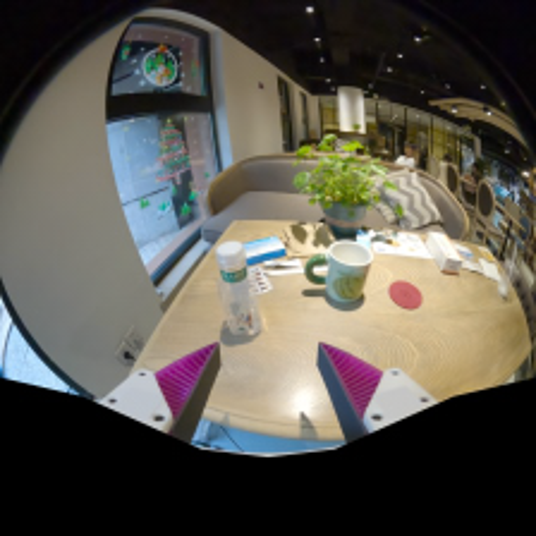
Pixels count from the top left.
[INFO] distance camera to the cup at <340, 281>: 37cm
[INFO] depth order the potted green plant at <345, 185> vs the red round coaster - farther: The potted green plant
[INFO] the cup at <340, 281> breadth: 11cm
